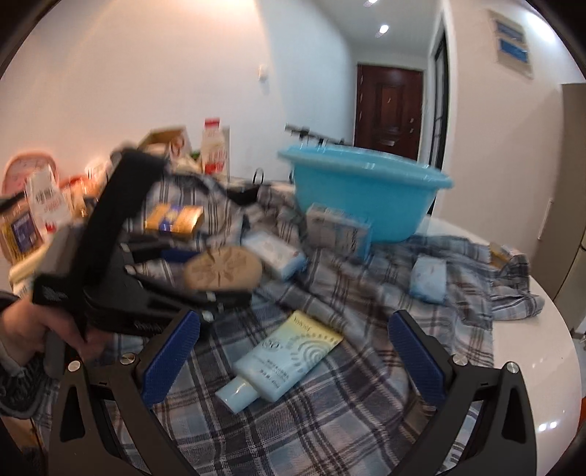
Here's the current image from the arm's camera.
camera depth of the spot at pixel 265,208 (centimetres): 43.0
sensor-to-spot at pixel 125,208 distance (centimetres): 9.0
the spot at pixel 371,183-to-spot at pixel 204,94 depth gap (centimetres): 63.2
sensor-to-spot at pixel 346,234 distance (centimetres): 28.1
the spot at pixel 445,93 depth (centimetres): 146.1
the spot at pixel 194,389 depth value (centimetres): 13.6
